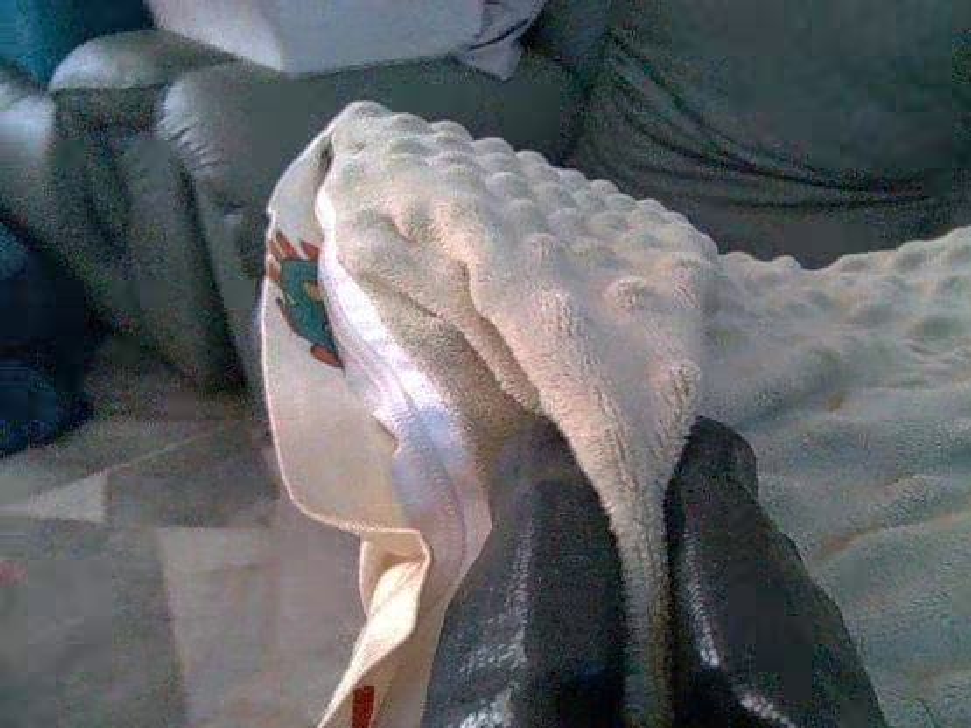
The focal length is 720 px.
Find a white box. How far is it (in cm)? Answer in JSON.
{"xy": [293, 35], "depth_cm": 78.3}
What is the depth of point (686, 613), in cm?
6.2
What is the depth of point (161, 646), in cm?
89.4
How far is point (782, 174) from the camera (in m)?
0.91
